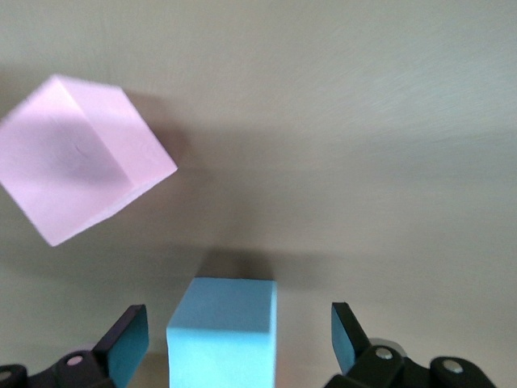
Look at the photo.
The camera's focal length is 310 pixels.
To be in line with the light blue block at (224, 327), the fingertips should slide 0.008 meters left.
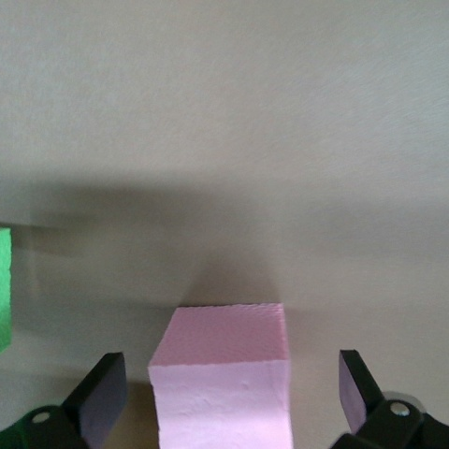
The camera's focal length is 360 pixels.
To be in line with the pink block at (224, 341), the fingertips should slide 0.004 meters left.
